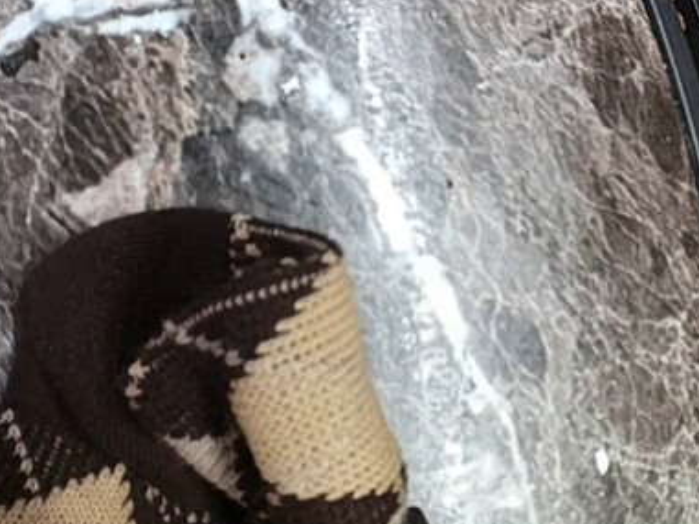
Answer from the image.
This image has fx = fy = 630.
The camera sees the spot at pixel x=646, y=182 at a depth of 129 mm.
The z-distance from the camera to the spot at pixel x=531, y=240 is 120 mm.
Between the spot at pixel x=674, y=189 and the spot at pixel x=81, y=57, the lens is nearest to the spot at pixel x=81, y=57.
